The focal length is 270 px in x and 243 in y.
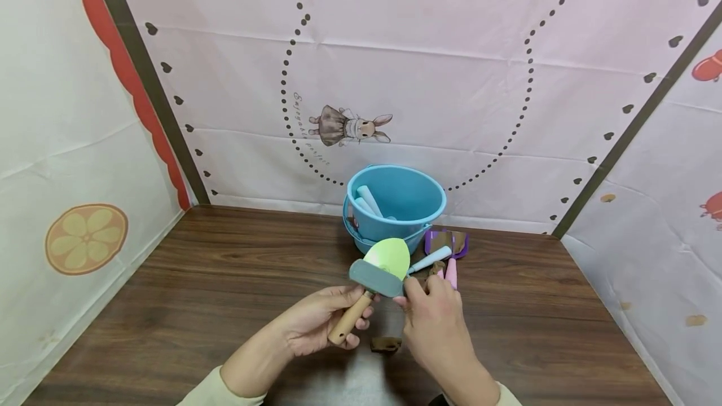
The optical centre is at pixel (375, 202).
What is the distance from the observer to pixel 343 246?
656 mm

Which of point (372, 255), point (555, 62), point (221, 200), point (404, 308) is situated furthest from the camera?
point (221, 200)

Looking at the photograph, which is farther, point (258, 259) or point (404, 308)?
point (258, 259)

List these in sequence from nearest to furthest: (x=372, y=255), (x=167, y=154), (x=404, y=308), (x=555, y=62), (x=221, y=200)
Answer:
(x=404, y=308) → (x=372, y=255) → (x=555, y=62) → (x=167, y=154) → (x=221, y=200)

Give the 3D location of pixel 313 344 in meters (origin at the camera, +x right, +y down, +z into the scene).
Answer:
(-0.081, 0.205, 0.358)

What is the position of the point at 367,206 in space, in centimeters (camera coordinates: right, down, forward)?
(-1.8, 0.7, 59.8)

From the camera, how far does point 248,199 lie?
2.320ft

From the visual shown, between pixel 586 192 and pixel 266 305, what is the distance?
0.758 m

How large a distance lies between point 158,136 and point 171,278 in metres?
0.318

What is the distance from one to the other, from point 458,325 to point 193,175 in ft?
2.209

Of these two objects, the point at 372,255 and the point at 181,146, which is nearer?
the point at 372,255

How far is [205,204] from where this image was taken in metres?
0.723

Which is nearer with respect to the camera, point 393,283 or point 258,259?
point 393,283

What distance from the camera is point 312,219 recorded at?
0.712 metres

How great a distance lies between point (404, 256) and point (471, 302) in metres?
0.247

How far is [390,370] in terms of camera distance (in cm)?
45.8

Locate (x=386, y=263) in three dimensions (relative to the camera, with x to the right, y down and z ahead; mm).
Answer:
(17, 102, 422)

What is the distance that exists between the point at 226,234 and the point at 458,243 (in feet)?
1.828

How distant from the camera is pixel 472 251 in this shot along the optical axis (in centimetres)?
69.3

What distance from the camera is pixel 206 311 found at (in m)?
0.505

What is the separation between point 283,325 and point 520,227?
66.1 cm

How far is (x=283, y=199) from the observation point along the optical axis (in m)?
0.707

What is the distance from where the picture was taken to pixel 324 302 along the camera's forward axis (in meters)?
0.366
